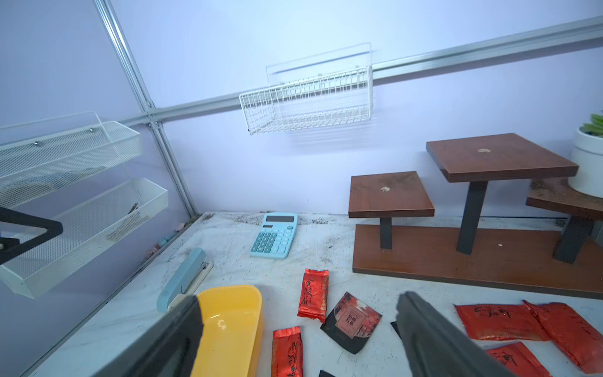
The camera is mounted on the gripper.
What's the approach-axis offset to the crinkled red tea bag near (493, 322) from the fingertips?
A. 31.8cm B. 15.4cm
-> B
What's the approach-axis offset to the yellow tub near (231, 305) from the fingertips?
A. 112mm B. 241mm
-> B
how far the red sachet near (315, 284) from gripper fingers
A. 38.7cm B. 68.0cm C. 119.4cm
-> A
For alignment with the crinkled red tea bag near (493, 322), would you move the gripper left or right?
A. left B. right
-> B
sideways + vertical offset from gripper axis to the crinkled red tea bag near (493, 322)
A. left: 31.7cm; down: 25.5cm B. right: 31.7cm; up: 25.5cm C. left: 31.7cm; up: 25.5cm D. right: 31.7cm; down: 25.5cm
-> D
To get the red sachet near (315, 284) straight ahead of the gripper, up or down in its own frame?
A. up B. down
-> B
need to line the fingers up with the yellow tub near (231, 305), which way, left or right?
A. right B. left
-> B
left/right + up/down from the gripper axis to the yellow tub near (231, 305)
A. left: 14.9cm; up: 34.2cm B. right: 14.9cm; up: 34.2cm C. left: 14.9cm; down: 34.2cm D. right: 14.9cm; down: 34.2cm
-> C
